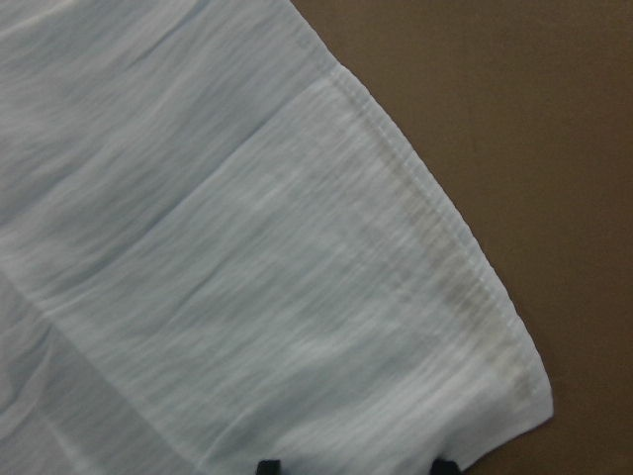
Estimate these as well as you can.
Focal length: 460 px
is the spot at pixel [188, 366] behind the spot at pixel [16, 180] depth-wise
No.

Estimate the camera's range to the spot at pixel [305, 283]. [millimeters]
About 169 millimeters.

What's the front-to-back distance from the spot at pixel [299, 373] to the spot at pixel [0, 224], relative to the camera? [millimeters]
About 26 millimeters.

